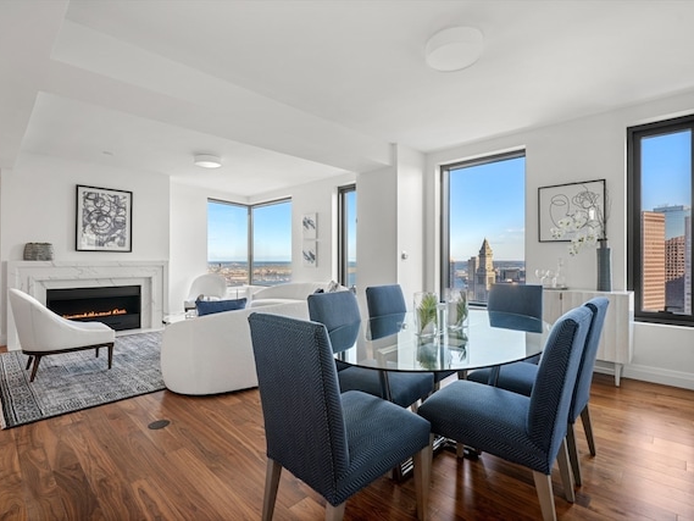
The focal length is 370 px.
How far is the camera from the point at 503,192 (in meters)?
4.54

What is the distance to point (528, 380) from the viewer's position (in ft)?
6.94

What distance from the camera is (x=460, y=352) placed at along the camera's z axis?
1.92 metres

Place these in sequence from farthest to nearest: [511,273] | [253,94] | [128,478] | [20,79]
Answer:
[511,273], [253,94], [20,79], [128,478]

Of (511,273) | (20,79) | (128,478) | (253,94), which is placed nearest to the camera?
(128,478)

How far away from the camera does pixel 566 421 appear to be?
1572 millimetres

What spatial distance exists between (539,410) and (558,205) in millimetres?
3117

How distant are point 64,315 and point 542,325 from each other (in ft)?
19.8

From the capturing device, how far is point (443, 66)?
2567mm

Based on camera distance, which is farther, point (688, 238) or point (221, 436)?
point (688, 238)

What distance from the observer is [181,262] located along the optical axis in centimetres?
668

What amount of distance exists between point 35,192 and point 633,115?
7000mm

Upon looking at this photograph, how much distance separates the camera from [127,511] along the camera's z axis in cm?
168

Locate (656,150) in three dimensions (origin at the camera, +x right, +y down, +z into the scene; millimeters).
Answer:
(2883, -1021, 3476)

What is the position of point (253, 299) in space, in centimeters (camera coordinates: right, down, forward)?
(-159, 66, 623)

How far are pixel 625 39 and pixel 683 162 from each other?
5.33ft

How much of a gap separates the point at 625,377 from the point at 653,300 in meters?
0.77

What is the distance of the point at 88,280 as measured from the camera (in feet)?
17.4

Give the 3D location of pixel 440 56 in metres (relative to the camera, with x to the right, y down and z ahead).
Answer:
(0.62, -1.35, 2.45)

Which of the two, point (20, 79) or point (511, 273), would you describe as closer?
point (20, 79)

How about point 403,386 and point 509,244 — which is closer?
point 403,386

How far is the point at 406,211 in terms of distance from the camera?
4681 millimetres

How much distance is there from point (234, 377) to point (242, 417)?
1.76ft
